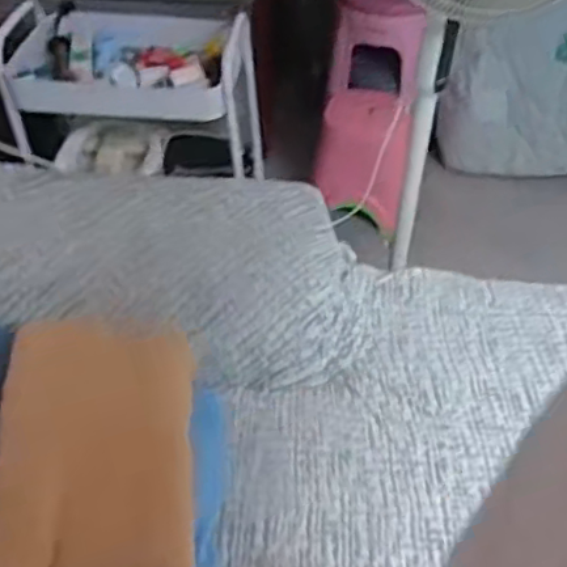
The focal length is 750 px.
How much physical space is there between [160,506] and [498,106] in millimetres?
1829

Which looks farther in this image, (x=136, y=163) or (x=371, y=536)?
(x=136, y=163)

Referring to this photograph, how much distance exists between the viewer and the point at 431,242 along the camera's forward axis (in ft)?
8.693

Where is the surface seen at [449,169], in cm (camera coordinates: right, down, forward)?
(56.5, -38.5, 251.2)

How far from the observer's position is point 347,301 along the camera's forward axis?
1.349 m

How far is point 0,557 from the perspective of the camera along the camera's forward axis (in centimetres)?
90.1

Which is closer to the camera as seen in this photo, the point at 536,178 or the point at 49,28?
the point at 49,28

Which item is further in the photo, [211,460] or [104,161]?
[104,161]

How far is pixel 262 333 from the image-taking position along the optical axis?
1283 millimetres

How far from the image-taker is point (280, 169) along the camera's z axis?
2.936m

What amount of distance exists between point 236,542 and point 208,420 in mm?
226

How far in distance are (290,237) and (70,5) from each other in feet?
2.353

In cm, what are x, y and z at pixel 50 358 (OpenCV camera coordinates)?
(-28.8, 9.4, 96.9)

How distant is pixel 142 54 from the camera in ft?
5.089

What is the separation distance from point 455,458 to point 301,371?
0.989ft

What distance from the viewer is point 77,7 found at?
1.606 metres

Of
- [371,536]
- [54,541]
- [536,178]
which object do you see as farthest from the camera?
[536,178]

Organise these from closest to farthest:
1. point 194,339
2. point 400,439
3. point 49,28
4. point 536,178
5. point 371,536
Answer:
1. point 371,536
2. point 400,439
3. point 194,339
4. point 49,28
5. point 536,178

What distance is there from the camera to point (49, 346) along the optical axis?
38.52 inches

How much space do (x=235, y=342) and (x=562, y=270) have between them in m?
1.741

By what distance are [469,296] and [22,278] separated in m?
0.792

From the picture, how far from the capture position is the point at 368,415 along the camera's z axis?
1198 millimetres

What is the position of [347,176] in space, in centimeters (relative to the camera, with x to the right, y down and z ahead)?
(20.5, -33.6, 235.6)
